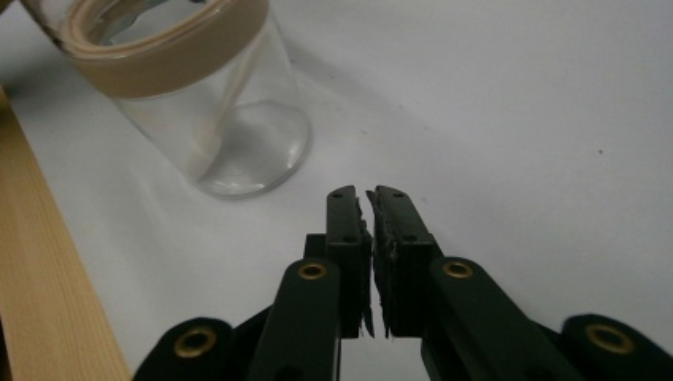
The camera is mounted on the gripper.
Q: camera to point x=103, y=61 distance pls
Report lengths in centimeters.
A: 12.5 cm.
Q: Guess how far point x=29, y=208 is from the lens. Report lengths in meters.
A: 0.233 m.
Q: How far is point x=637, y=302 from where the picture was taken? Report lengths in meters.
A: 0.128 m.
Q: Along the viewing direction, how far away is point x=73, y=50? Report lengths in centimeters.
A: 12.9 cm.
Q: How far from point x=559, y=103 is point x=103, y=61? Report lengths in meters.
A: 0.210 m.
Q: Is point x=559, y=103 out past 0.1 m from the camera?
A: Yes.
